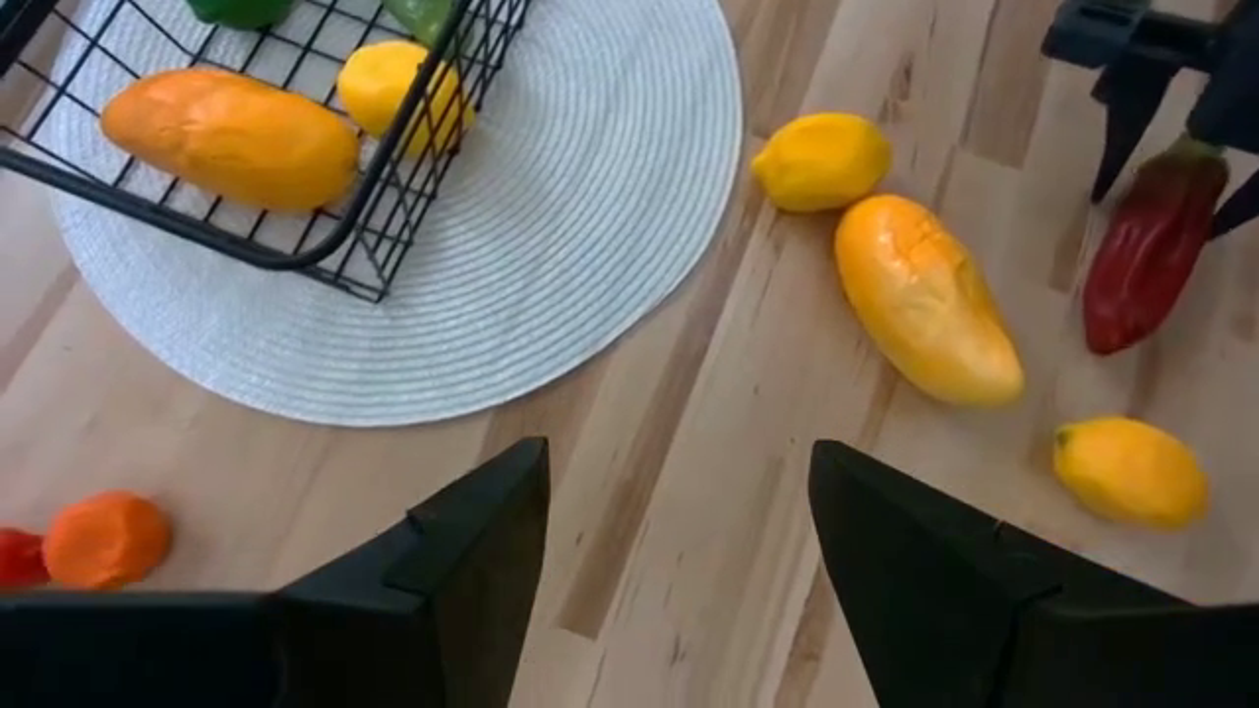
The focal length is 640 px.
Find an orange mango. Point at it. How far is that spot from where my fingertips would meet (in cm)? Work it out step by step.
Where the fingertips would meet: at (692, 471), depth ≈ 11.0 cm
Orange mango: at (231, 136), depth ≈ 28.2 cm
Ahead = object depth − fingertip depth = 28.2 − 11.0 = 17.2 cm
Right of the fingertips ≈ -19.0 cm
Down from the fingertips ≈ -11.9 cm
Straight-line distance = √(ahead² + right² + down²) = √(17.2² + (-19.0)² + (-11.9)²) = 28.3 cm
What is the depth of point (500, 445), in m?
0.311
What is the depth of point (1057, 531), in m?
0.317
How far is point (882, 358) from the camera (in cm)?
33.1
